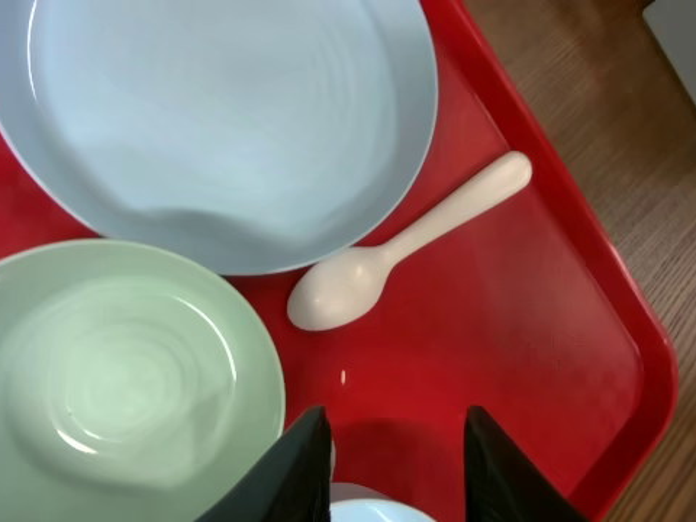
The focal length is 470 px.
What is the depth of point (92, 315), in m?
0.192
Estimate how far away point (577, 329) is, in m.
0.288
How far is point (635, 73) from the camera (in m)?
0.317
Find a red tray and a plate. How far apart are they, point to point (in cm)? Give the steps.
Red tray: pixel (511, 326), depth ≈ 27.0 cm
Plate: pixel (218, 122), depth ≈ 21.5 cm
Gap in the image plane ≈ 17.8 cm
Depth gap = 27.0 − 21.5 = 5.5 cm
Total distance = √(gap in the image plane² + depth gap²) = √(17.8² + 5.5²) = 18.6 cm
